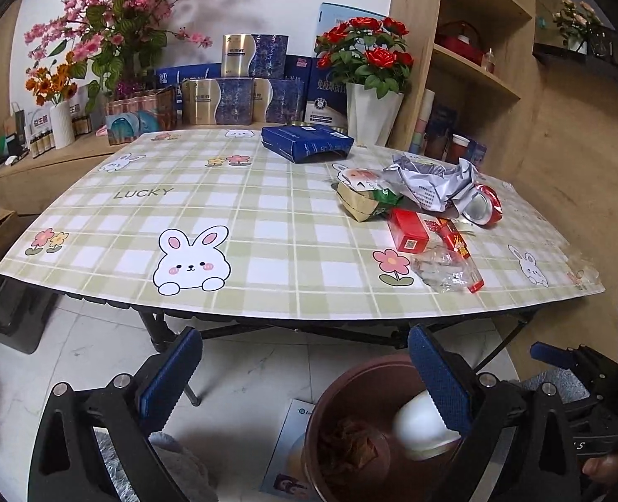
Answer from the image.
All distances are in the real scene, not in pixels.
The point at (351, 316) and the point at (385, 423) sit about 387 mm from each other.
From where the picture was taken, the point at (385, 423) is about 416 mm away.
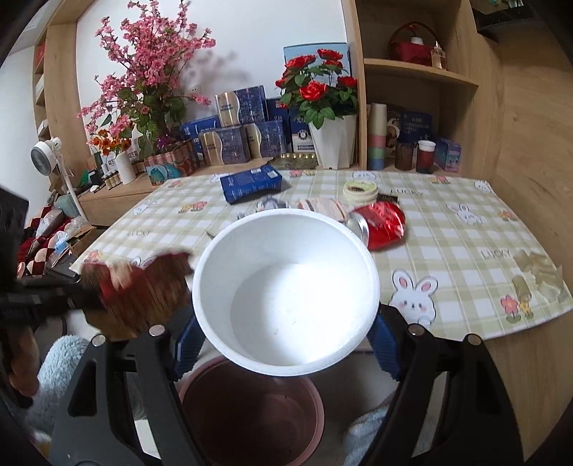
The point at (263, 301) and the point at (269, 403) sit about 513 mm from each other.
From where the picture was taken, the point at (341, 166) is about 730 mm away.
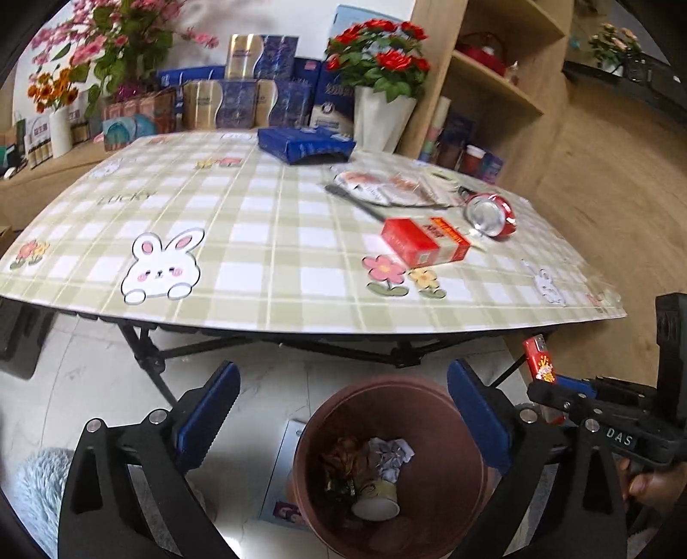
The point at (213, 128) and the point at (403, 419) sit about 922 mm from each other.
From where the picture was taken, the point at (186, 339) is about 644 mm away.
